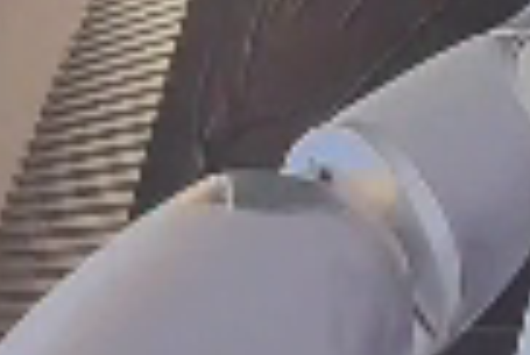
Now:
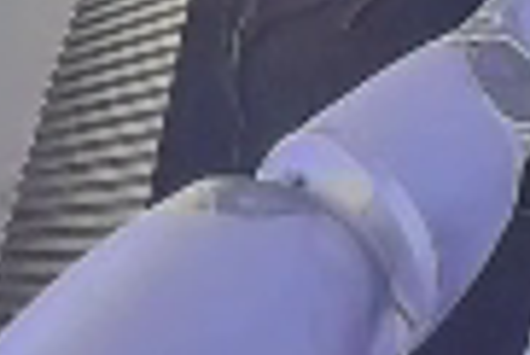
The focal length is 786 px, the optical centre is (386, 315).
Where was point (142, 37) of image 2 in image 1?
[112, 132]
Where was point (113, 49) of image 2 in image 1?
[82, 141]
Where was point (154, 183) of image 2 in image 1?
hidden
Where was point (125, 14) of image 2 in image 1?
[95, 108]
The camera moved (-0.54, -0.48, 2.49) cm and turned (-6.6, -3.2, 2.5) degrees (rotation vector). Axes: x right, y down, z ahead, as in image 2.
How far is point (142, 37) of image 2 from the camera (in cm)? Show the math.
In image 1: (112, 132)
Lens distortion: too large to triangulate
Estimated depth ≈ 118.5 cm
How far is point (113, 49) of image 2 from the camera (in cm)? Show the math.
In image 1: (82, 141)
Lens distortion: too large to triangulate
Estimated depth ≈ 122.5 cm
